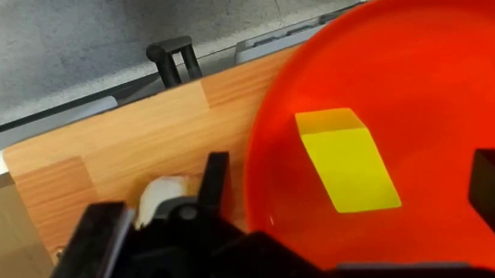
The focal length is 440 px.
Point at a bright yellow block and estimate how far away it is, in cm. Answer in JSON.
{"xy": [338, 141], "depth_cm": 16.6}
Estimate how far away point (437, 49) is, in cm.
21.6
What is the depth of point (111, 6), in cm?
74.5
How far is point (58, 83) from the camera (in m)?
0.766
